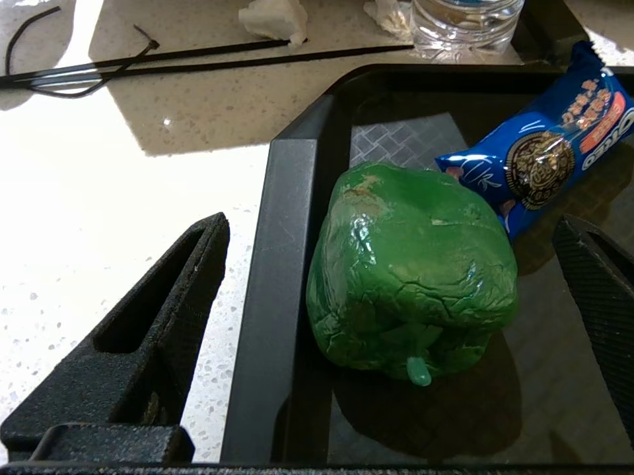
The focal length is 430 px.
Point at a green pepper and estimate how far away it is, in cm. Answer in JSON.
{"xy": [410, 276], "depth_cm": 14.2}
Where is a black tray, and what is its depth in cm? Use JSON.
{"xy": [278, 264], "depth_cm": 19.7}
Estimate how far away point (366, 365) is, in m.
0.17
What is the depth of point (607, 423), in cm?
19.2
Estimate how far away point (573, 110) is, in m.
0.21
